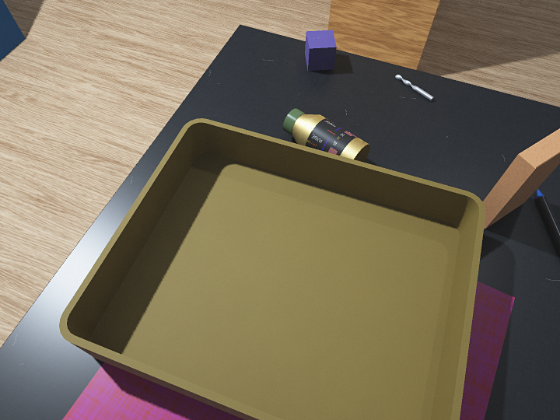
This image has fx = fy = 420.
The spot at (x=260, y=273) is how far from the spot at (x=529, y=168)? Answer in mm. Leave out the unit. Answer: 261
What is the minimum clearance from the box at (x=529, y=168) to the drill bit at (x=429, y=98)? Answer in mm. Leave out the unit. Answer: 155
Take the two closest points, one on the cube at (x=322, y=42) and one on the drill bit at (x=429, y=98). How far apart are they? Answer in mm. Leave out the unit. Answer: 84
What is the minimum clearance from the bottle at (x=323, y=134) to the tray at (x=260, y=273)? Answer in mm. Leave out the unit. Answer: 6
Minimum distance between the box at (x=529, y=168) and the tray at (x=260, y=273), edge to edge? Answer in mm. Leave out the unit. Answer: 22
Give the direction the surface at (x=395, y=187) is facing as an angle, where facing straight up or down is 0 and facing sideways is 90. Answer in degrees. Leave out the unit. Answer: 90
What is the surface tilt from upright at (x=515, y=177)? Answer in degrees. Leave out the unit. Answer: 0
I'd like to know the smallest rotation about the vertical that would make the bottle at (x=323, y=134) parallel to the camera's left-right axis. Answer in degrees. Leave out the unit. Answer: 41
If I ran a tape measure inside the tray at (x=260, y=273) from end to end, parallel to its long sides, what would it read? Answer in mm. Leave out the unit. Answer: 304
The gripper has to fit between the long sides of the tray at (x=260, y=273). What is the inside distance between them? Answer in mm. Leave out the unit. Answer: 242
